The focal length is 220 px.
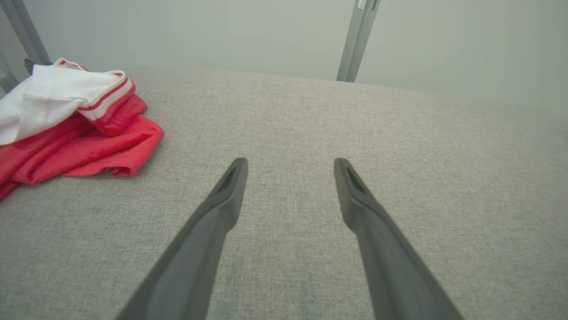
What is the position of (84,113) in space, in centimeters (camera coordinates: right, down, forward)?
(-18.9, -3.7, 19.8)

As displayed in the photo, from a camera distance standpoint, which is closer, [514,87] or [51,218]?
[51,218]

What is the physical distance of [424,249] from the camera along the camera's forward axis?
169mm

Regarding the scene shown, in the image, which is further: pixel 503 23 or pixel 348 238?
pixel 503 23

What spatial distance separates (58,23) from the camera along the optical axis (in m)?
0.630

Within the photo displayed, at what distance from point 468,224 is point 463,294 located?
0.217 feet

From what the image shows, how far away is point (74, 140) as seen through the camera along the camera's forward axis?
0.210 meters

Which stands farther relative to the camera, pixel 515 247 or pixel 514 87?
pixel 514 87

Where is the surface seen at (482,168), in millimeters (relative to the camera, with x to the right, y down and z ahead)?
(232, 19, 244)

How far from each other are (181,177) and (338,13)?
2.140ft

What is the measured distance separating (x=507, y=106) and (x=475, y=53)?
0.379 m

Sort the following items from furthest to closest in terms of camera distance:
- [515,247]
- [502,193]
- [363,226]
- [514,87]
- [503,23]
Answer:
[514,87]
[503,23]
[502,193]
[515,247]
[363,226]

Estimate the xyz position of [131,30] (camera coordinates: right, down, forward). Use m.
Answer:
(-0.470, -0.375, 0.648)

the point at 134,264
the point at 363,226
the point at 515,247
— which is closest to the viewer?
the point at 363,226

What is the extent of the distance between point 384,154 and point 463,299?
0.470ft

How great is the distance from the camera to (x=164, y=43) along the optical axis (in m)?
0.672

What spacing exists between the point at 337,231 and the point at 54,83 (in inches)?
11.17

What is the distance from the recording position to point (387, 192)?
20.6 centimetres

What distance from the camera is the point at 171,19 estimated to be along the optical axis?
63.0cm

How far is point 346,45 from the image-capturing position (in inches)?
26.65

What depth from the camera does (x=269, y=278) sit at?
0.147m

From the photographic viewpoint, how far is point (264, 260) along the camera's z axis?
0.506 ft

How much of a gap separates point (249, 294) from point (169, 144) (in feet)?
0.549
